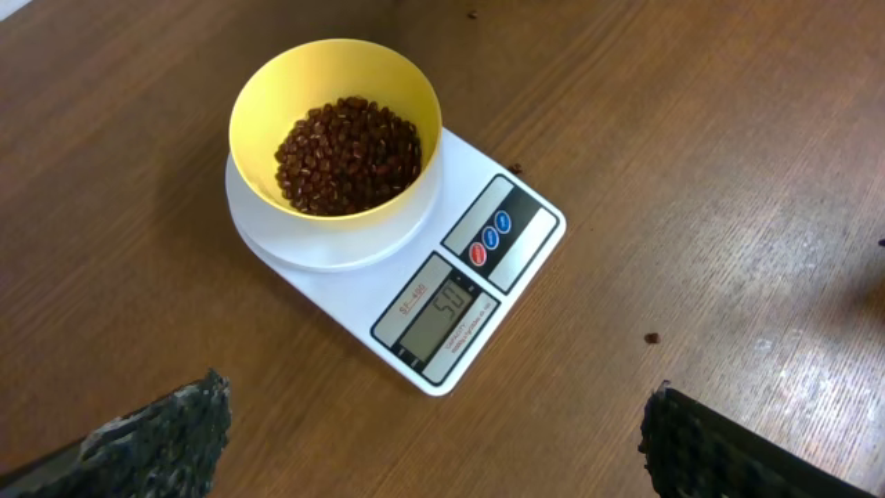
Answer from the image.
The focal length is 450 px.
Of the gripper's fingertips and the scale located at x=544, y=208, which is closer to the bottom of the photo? The gripper's fingertips are nearer the bottom of the photo than the scale located at x=544, y=208.
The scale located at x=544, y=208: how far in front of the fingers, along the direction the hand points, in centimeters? 22.3 centimeters more.
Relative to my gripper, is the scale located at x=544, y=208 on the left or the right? Should be right.
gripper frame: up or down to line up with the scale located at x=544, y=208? The gripper should go down.
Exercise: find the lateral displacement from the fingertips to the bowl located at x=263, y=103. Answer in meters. 0.109 meters to the left, approximately.
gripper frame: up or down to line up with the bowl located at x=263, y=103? Shift up.
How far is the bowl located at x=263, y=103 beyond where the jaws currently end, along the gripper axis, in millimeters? 213 millimeters more.
